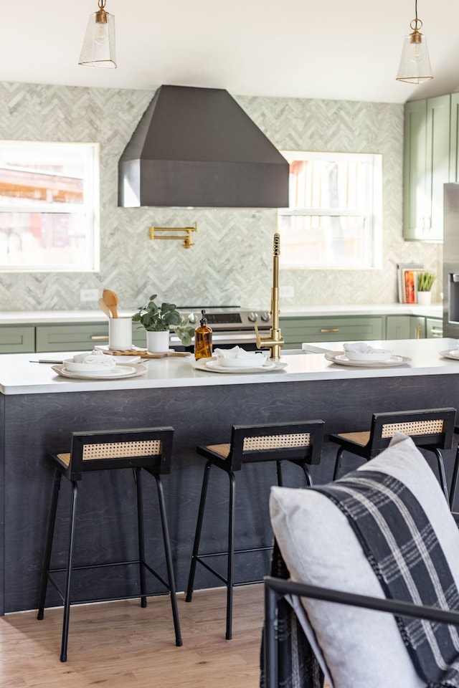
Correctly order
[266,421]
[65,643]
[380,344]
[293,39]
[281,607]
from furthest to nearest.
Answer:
1. [293,39]
2. [380,344]
3. [266,421]
4. [65,643]
5. [281,607]

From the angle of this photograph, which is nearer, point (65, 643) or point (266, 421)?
point (65, 643)

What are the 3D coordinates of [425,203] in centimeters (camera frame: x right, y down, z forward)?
(145, -104, 655)

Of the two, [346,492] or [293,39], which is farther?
[293,39]

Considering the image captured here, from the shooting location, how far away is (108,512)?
3305mm

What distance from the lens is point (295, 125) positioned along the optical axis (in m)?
6.47

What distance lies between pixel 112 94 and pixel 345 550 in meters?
4.84

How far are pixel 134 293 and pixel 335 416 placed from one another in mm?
2926

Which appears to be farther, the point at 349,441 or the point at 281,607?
the point at 349,441

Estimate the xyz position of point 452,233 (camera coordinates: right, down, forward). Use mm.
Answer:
(1530, -761, 6070)

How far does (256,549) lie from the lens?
3.24 metres

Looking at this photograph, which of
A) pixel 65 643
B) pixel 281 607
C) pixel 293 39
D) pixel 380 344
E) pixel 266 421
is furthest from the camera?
pixel 293 39

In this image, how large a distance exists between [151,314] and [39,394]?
783 millimetres

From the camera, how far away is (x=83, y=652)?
9.43 feet

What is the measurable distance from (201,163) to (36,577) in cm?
315

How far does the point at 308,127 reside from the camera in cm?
651

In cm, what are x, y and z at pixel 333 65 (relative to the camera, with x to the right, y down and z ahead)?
(71, -190, 604)

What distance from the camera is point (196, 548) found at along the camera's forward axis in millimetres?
3256

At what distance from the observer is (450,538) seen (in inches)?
77.5

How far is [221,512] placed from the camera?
136 inches

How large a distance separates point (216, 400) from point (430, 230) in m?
3.65

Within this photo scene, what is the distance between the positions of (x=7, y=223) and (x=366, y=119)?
2762mm

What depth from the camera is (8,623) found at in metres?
3.10
